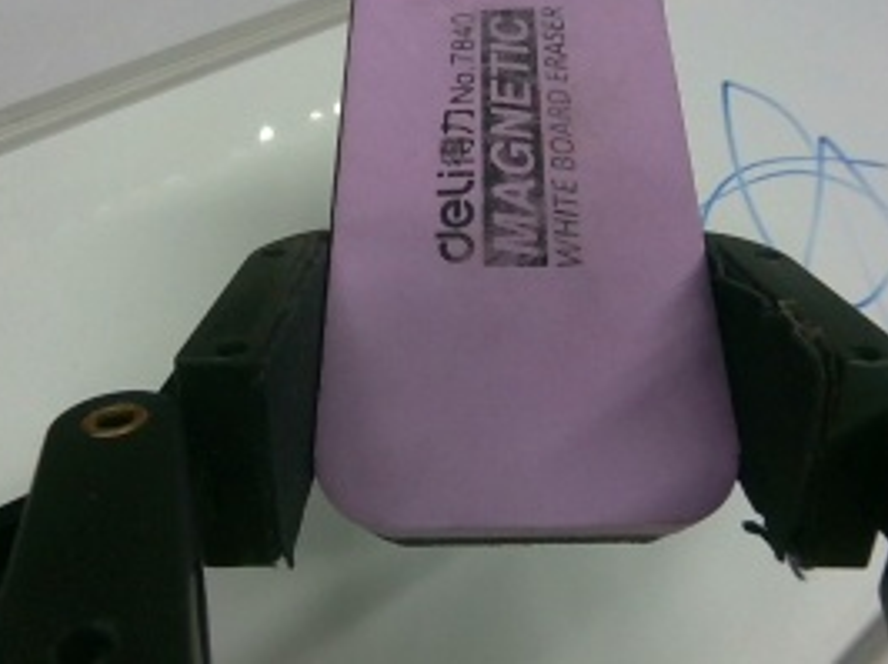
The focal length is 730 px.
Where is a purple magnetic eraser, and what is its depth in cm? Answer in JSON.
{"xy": [525, 422], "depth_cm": 8.1}
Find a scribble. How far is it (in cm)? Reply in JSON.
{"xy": [829, 178], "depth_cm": 23.5}
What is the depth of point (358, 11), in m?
0.11
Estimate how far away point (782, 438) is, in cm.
7.4
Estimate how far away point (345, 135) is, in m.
0.10
